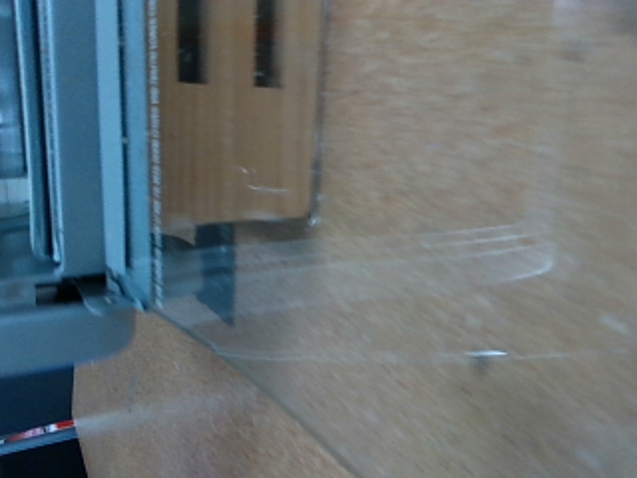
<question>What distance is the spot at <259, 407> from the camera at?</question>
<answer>11 inches</answer>
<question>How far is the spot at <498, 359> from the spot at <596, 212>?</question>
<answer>2 inches</answer>
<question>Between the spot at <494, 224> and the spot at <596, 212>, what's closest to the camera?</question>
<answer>the spot at <596, 212></answer>
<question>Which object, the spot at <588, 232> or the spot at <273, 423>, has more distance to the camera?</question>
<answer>the spot at <273, 423></answer>
